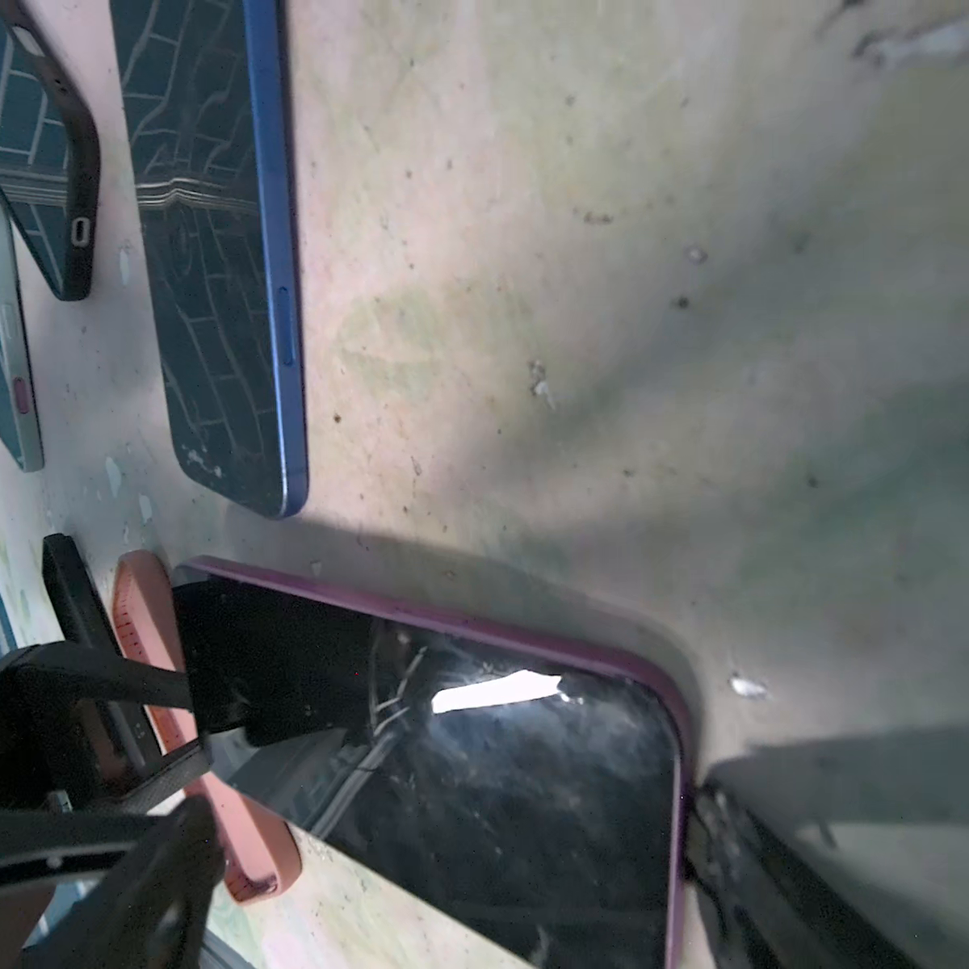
Q: Compute the x-y correction (gripper frame, no approach) needed to point the gripper at the blue phone near (202, 58).
A: The offset is 5.6 centimeters left and 11.8 centimeters up.
Q: How far does the arm still need to advance before the fingertips are even with the blue phone near (202, 58)?
A: Something like 10.1 centimeters.
